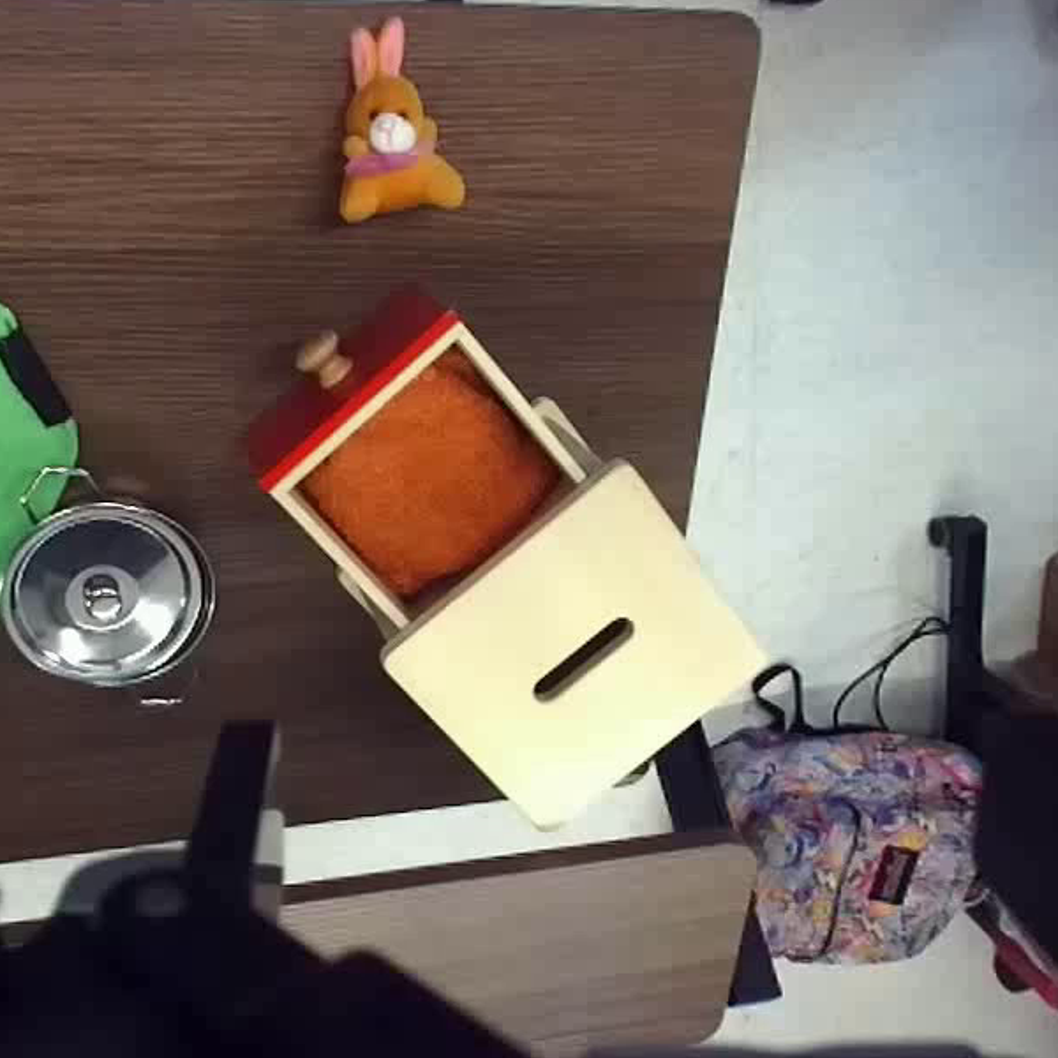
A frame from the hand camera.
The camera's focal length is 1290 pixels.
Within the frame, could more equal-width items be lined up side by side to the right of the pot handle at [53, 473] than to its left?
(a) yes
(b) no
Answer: (a)
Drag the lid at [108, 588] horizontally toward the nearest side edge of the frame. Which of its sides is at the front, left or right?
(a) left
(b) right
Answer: (a)
